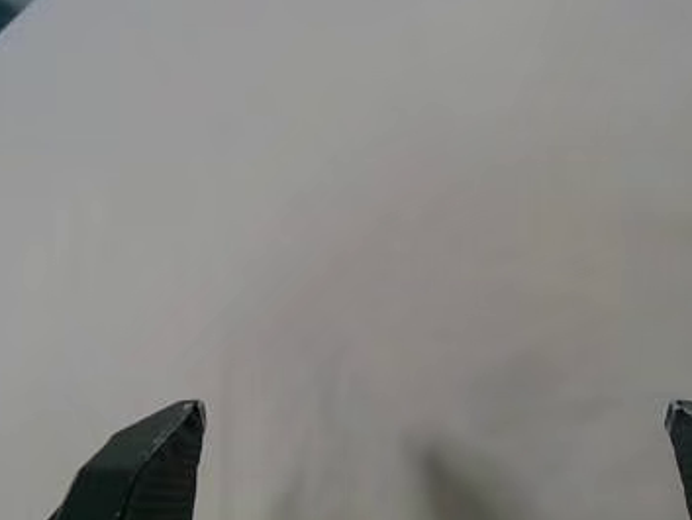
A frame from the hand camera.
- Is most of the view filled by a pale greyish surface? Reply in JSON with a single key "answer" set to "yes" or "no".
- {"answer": "yes"}
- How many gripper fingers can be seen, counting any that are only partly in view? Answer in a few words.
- Two fingers.
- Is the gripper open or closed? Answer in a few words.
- It is open.
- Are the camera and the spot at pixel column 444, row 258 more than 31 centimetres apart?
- No
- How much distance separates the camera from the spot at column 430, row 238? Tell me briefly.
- 16.7 centimetres from the camera.
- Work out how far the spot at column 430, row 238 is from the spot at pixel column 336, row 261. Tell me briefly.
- About 2.2 centimetres, straight-line.
